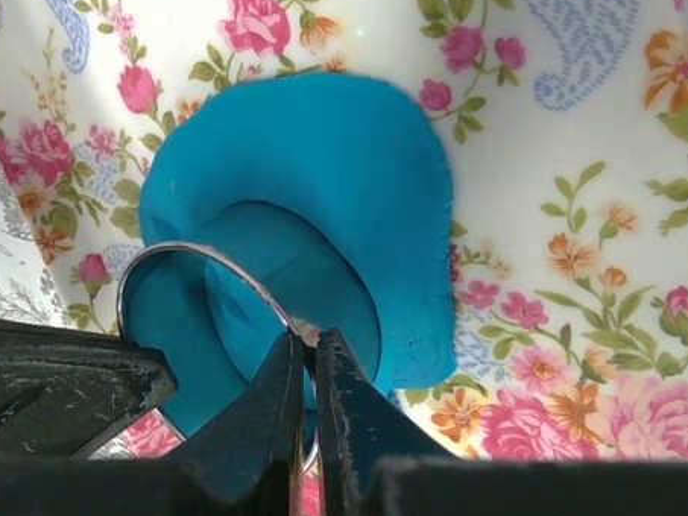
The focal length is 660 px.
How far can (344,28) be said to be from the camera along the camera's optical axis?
5.93 inches

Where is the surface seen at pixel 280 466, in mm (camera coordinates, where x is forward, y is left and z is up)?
(74, 7, -24)

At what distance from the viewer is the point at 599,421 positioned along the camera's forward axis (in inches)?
6.12

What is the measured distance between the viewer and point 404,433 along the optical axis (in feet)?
0.283

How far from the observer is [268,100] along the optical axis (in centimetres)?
16.5

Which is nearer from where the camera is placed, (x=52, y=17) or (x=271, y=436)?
(x=271, y=436)

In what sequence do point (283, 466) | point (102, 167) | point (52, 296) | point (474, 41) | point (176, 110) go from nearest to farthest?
1. point (283, 466)
2. point (474, 41)
3. point (176, 110)
4. point (102, 167)
5. point (52, 296)

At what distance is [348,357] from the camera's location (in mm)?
123

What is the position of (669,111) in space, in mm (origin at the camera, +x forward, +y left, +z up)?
(124, -60, 27)

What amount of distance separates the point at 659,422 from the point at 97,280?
0.633 feet

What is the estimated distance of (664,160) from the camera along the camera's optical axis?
0.127 metres

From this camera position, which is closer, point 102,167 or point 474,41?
point 474,41

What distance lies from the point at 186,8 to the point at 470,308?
107 millimetres

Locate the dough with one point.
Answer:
(350, 166)

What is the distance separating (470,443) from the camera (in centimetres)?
17.9

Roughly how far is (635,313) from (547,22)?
0.063 metres

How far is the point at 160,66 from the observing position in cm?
18.5

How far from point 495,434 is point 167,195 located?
0.379 feet

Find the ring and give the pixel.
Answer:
(173, 252)
